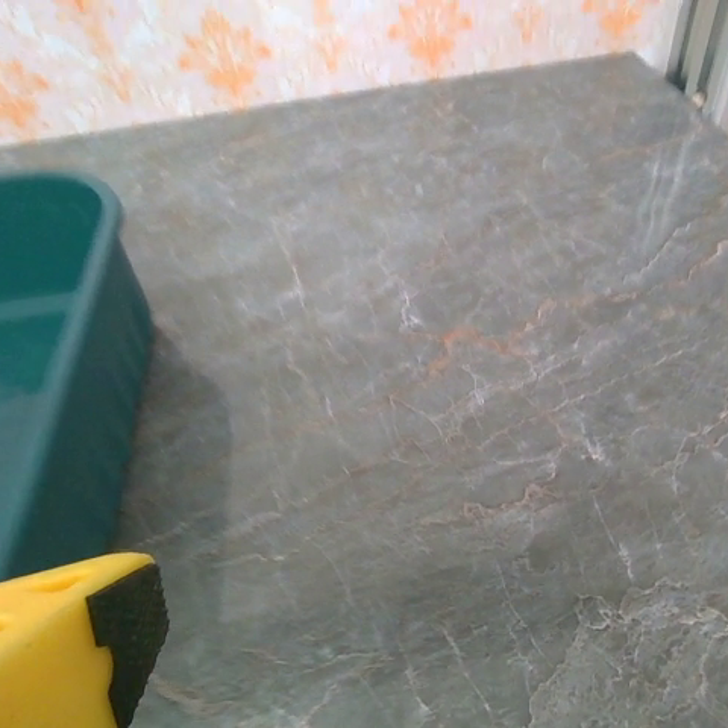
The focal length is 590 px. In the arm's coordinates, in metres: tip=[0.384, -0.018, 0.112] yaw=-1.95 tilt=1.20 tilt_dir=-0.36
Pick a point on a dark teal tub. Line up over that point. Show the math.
Dark teal tub: pixel (55, 307)
Spot straight below the gripper: (478, 719)
Offset right in the picture ~ -0.199 m
Offset up in the picture ~ 0.174 m
Picture right, in the arm's axes = (cos(yaw), sin(yaw)) = (cos(-1.95), sin(-1.95)) = (-0.370, -0.929)
Picture up, in the arm's axes = (-sin(yaw), cos(yaw)) = (0.929, -0.370)
Move = offset right * picture right + offset up * picture up = -0.199 * (-0.370, -0.929) + 0.174 * (0.929, -0.370) = (0.235, 0.120) m
Target = tip + move = (0.384, -0.018) + (0.235, 0.120) = (0.619, 0.102) m
Length of the move = sqrt(0.235**2 + 0.120**2) = 0.264 m
Already lined up (within 0.02 m)? 0.264 >= 0.02, so no
